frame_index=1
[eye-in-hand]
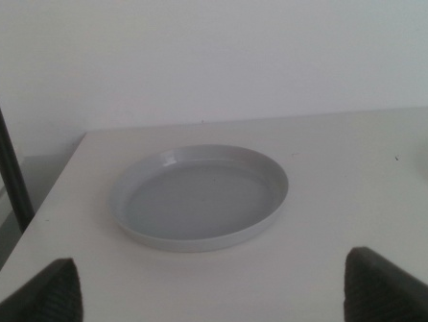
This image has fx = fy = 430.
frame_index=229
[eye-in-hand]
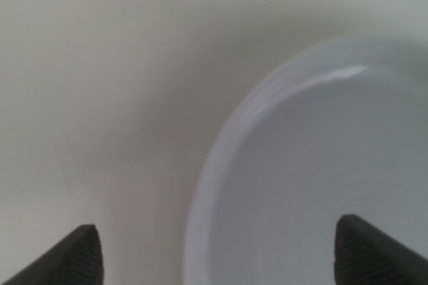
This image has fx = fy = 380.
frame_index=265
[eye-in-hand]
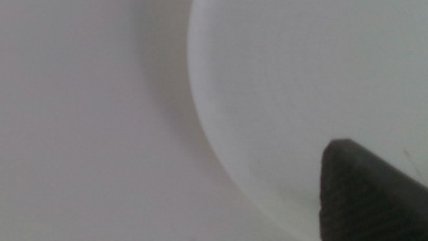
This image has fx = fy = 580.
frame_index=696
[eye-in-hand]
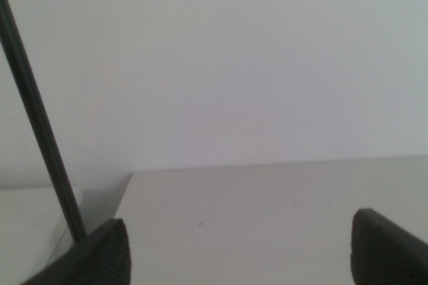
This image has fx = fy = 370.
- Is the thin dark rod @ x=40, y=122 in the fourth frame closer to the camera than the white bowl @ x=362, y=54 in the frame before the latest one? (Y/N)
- N.
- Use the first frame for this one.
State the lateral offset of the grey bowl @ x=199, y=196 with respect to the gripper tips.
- Left: 6 mm.
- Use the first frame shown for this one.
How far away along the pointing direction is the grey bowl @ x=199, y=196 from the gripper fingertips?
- 333 mm.
